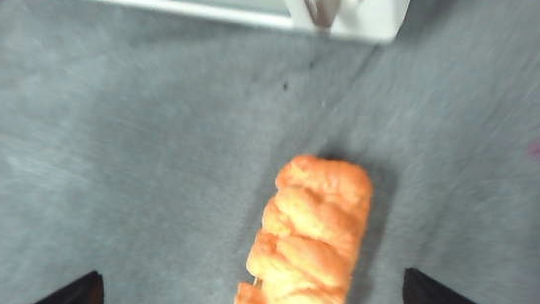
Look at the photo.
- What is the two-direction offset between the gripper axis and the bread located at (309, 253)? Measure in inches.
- 1.1 in to the right, 1.8 in down.
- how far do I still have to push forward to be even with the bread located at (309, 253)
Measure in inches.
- 3.7 in.
